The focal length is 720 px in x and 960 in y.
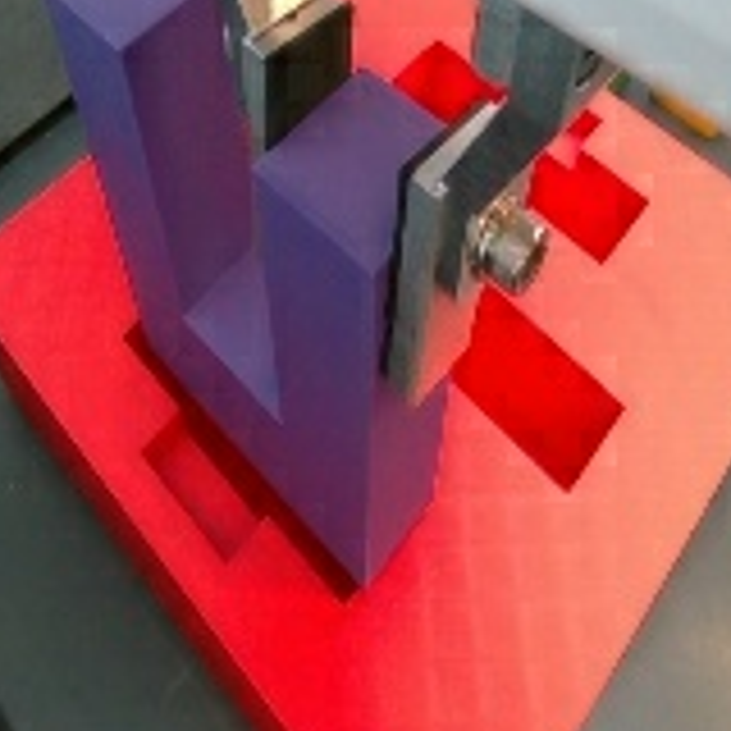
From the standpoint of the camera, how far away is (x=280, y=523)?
0.707 feet

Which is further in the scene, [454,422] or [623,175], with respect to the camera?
[623,175]

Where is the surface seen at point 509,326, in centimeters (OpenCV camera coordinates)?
(5.1, -1.0, 26.1)

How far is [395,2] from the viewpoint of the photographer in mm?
328

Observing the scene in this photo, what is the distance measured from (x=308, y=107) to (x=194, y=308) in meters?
0.077

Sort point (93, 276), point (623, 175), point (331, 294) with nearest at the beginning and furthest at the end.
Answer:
point (331, 294), point (93, 276), point (623, 175)

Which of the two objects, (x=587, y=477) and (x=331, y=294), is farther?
(x=587, y=477)

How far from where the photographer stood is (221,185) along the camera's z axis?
0.194m

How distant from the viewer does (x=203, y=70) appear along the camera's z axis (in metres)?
0.172

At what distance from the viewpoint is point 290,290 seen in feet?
0.476

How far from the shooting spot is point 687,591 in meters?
0.268

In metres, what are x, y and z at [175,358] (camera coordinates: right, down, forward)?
(-0.060, -0.002, 0.222)

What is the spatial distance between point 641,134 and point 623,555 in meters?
0.142

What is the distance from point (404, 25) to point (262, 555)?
196mm

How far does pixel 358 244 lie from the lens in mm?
124

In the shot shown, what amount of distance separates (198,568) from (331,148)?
0.110 meters

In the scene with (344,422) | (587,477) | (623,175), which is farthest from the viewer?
(623,175)

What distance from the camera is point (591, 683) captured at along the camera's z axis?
0.644 ft

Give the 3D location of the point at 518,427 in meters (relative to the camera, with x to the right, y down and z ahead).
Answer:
(0.059, 0.018, 0.284)

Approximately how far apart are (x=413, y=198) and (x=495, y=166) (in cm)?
1.3

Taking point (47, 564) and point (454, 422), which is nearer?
point (454, 422)

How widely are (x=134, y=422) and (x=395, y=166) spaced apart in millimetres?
127

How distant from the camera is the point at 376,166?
0.133m
